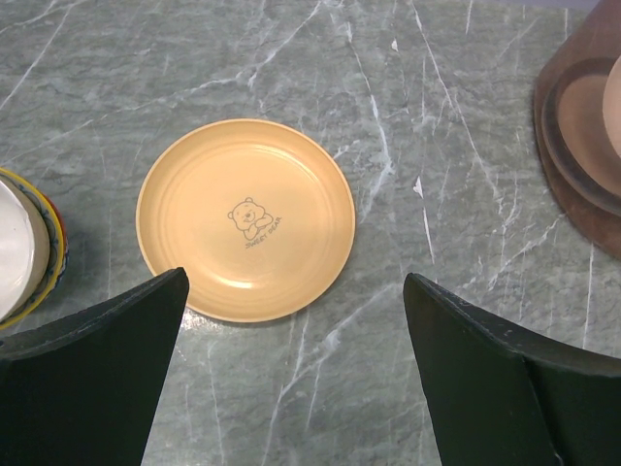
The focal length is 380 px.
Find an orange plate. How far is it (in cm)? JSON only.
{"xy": [246, 204], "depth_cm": 37.7}
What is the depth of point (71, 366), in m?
0.079
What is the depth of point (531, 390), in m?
0.063
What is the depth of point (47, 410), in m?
0.072
